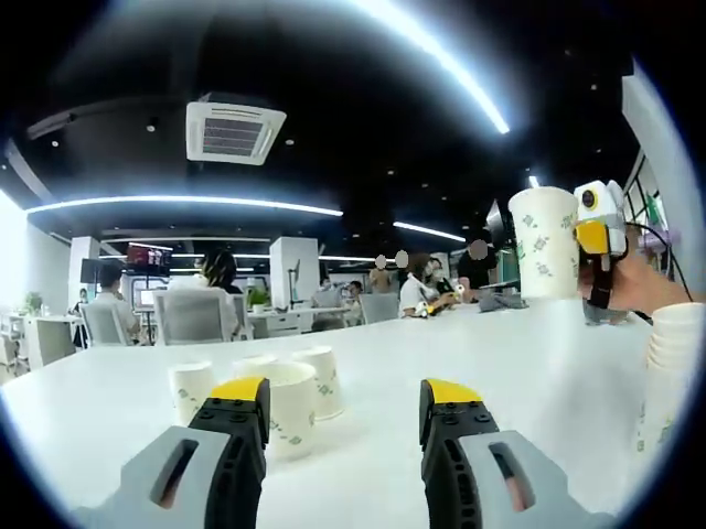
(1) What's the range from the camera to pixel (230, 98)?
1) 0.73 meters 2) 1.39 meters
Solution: 2)
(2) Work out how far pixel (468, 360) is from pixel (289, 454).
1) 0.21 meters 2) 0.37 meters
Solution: 2)
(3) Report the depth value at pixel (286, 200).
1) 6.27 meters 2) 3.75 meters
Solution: 2)
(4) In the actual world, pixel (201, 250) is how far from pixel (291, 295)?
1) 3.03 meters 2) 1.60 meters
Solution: 1)
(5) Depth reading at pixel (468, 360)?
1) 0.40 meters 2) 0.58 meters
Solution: 1)
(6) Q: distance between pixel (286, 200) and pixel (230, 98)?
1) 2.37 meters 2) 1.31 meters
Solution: 1)
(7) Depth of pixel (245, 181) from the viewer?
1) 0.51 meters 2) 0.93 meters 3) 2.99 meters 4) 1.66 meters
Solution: 3)
